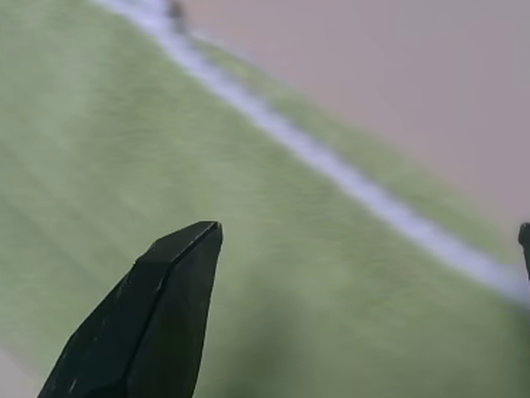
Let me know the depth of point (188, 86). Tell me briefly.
Estimated at 206 mm.
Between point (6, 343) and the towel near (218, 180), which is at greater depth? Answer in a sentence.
The towel near (218, 180) sits farther back.
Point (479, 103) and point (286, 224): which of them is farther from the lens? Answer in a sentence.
Point (479, 103) is deeper.
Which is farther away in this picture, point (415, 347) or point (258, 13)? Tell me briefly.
Point (258, 13), by depth.
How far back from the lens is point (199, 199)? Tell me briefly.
Approximately 185 mm.
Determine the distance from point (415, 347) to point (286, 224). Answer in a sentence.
That's roughly 55 mm.
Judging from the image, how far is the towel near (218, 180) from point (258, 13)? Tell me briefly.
Close to 84 mm.
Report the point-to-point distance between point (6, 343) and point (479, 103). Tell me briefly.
About 182 mm apart.
